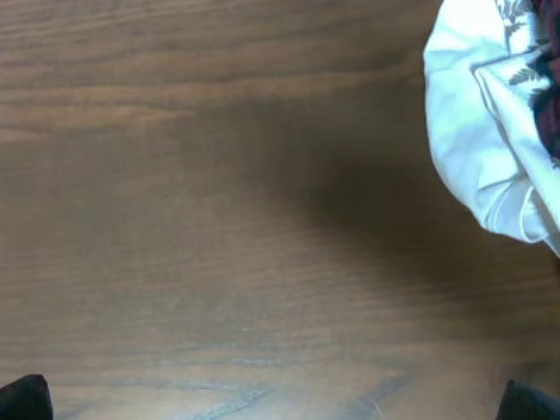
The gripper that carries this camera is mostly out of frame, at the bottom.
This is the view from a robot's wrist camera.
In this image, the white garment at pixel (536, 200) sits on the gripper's right.
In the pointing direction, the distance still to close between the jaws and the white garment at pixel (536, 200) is 16.5 centimetres.
